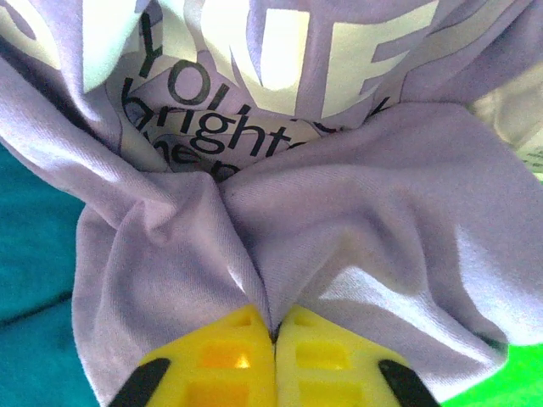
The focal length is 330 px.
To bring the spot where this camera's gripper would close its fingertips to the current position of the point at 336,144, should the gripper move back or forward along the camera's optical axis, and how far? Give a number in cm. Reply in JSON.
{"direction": "forward", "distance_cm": 2.2}

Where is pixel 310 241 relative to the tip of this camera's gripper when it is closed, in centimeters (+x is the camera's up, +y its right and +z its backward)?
(2.3, 1.0, -0.1)

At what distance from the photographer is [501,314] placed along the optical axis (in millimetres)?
95

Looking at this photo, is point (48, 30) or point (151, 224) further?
point (151, 224)

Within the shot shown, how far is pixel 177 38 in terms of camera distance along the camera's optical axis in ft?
0.308

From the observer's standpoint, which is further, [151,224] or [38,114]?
[151,224]

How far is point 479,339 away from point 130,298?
0.109m

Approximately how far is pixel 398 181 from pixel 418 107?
0.033m

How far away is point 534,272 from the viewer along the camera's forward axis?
0.090 m

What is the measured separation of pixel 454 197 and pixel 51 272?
127mm

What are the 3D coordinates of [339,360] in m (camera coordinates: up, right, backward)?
(-0.034, 0.015, -0.071)

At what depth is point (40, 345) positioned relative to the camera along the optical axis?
0.361ft

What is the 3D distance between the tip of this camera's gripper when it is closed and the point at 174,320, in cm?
2.9

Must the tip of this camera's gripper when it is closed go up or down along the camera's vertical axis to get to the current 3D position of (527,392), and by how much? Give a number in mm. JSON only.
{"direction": "down", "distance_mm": 36}

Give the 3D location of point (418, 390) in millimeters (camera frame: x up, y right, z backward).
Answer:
(-31, 24, -54)

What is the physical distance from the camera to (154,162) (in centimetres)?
11.0

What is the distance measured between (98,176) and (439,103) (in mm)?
112

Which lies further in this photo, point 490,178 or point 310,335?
point 490,178

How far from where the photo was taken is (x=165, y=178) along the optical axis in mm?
110

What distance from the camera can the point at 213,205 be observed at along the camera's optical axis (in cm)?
10.4

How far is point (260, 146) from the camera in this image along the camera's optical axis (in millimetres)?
128

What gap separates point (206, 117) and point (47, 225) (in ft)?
0.203

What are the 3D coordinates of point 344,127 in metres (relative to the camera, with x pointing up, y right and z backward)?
(0.026, 0.026, -0.113)

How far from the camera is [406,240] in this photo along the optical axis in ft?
0.311

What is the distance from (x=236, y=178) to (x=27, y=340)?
8.8cm
